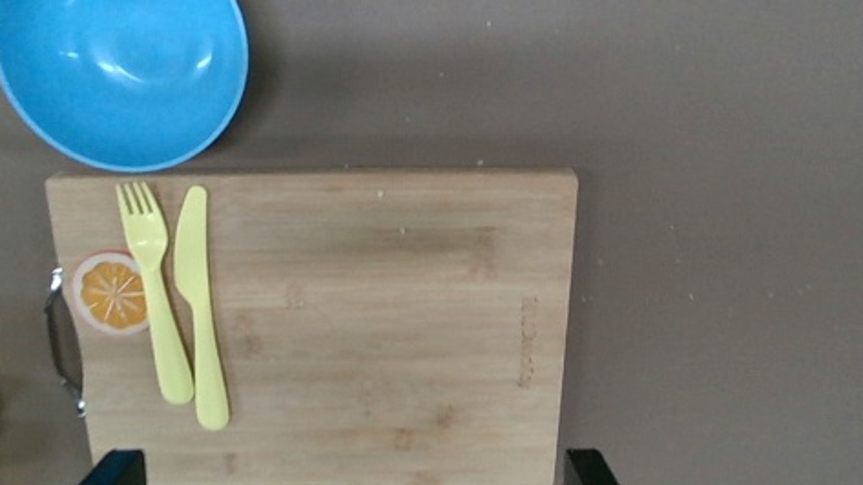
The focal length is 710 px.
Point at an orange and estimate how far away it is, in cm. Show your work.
Location: (106, 285)
Edges: (73, 299), (143, 289)
Span in pixels = sqrt((143 - 73)**2 + (299 - 289)**2) = 71 px
Physical span ~ 4.8 cm
Distance = focal length * physical span / span in pixels = 710 * 4.8 / 71 = 48.0 cm
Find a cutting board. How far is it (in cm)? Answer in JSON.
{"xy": [389, 303], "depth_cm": 46.0}
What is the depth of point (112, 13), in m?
0.398
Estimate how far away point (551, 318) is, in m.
0.466
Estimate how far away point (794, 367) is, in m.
0.501
